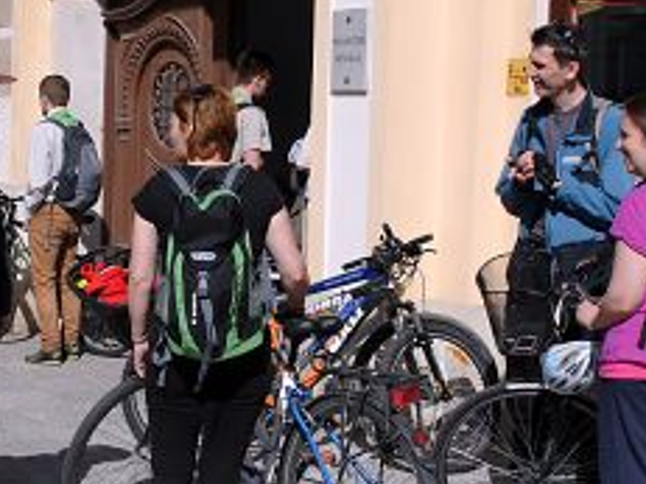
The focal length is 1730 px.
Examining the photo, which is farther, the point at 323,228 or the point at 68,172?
the point at 68,172

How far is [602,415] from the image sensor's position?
18.7ft

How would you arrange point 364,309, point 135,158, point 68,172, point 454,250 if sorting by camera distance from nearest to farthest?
point 364,309, point 454,250, point 68,172, point 135,158

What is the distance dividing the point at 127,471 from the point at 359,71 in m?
3.18

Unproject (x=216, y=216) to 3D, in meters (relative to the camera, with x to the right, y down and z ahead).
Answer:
(-0.33, -0.08, 5.31)

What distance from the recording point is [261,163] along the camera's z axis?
10357mm

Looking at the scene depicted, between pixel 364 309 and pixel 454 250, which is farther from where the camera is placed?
pixel 454 250

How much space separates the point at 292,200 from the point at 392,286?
341cm

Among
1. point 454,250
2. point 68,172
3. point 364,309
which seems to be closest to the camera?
point 364,309

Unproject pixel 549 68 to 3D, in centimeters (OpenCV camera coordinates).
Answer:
(82, -63, 645)

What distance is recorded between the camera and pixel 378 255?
761 centimetres

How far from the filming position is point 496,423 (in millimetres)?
6595

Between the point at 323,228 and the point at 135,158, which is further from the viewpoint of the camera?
the point at 135,158

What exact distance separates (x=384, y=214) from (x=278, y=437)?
328 cm

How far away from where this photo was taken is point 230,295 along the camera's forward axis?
17.5 feet

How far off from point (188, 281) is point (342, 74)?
4.12 m

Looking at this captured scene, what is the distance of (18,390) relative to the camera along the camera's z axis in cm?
1013

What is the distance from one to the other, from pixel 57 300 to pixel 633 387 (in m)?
6.25

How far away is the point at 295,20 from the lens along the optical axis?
12035mm

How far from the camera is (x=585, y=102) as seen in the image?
21.6 ft

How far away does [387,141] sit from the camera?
905 cm

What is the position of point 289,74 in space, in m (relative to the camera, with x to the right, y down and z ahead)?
(-0.23, -1.15, 11.94)

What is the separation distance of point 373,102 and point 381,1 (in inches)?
20.5
